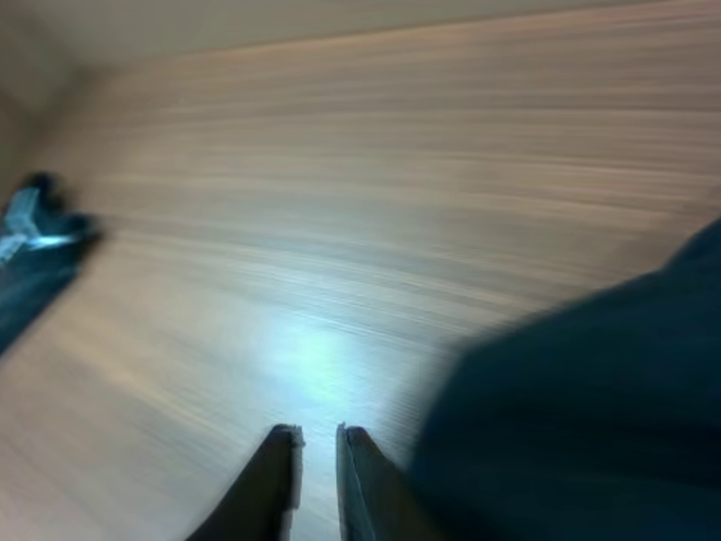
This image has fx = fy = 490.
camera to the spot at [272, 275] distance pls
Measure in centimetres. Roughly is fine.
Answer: about 36 cm
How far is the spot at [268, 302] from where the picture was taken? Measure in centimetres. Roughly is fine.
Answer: about 35 cm
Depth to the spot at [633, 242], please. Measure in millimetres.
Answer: about 269 mm
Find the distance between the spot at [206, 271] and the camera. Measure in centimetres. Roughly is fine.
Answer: about 39 cm
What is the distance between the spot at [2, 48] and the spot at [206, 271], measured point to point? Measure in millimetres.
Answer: about 575 mm
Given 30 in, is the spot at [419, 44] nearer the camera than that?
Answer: yes
